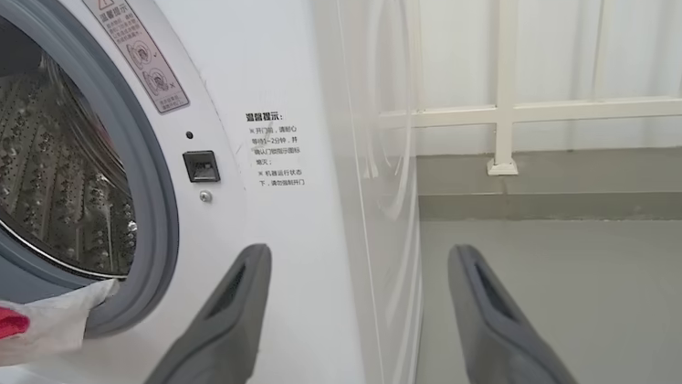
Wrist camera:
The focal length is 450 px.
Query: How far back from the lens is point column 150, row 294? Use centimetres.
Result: Approx. 38.0 cm.
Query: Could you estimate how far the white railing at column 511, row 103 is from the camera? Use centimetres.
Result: Approx. 114.0 cm.
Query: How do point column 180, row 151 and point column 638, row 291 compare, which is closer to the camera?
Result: Point column 180, row 151.
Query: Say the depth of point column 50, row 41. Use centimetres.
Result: Approx. 29.7 cm.
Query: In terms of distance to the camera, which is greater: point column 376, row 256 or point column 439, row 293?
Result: Point column 439, row 293.
